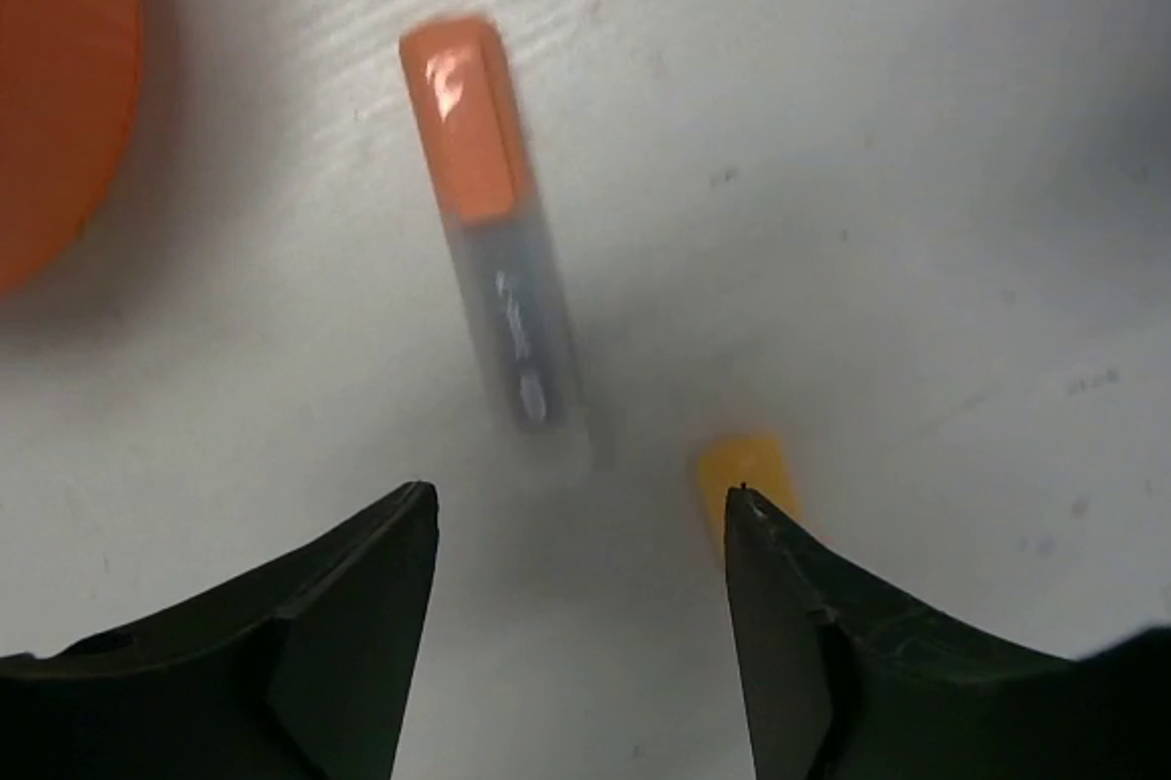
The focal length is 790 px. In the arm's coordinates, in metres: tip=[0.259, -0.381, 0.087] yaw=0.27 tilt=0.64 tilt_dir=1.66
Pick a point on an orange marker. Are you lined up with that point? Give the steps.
Orange marker: pixel (452, 55)
Spot straight below the gripper: (558, 423)
Offset right in the picture ~ -0.022 m
Offset up in the picture ~ 0.087 m
Picture right, in the arm's axes = (cos(yaw), sin(yaw)) = (cos(0.27), sin(0.27)) = (0.964, 0.267)
Picture up, in the arm's axes = (-sin(yaw), cos(yaw)) = (-0.267, 0.964)
Move = offset right * picture right + offset up * picture up = -0.022 * (0.964, 0.267) + 0.087 * (-0.267, 0.964) = (-0.044, 0.078) m
New position = tip + move = (0.259, -0.381) + (-0.044, 0.078) = (0.215, -0.303) m
Distance to move = sqrt((-0.044)**2 + 0.078**2) = 0.090 m
Lined up (within 0.02 m)? 0.090 >= 0.02, so no
